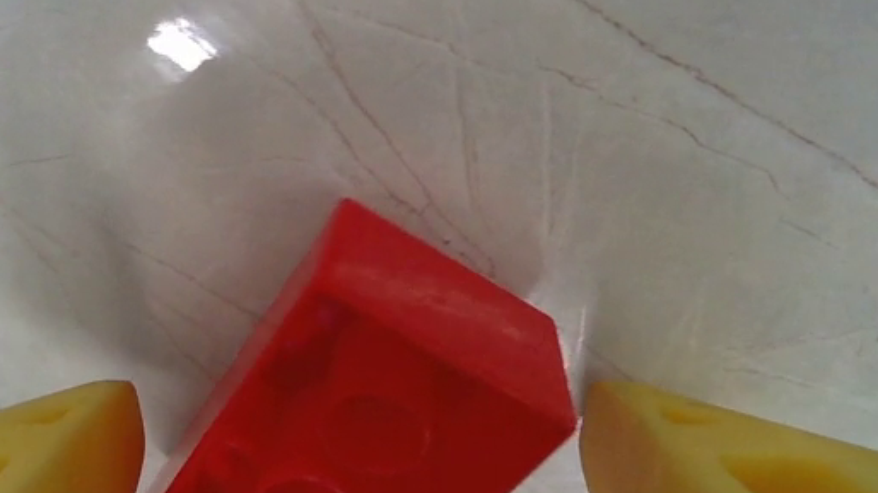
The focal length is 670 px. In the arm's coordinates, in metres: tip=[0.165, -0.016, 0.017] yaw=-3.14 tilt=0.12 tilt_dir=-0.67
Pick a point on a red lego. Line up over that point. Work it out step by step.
Red lego: pixel (383, 403)
Where the gripper would land: (361, 419)
Error right in the image ≈ 0.004 m
Error up in the image ≈ 0.016 m
Image right, in the arm's axes = (cos(yaw), sin(yaw)) = (cos(-3.14), sin(-3.14)) = (-1.000, -0.002)
Image up, in the arm's axes = (-sin(yaw), cos(yaw)) = (0.002, -1.000)
Move = error right × image right + error up × image up = 0.004 × (-1.000, -0.002) + 0.016 × (0.002, -1.000) = (-0.004, -0.016) m
Goal = tip + move = (0.165, -0.016) + (-0.004, -0.016) = (0.161, -0.032) m
Distance to move = √((-0.004)² + (-0.016)²) = 0.016 m
Lined up before the move (within 0.02 m)? 0.016 < 0.02, so yes
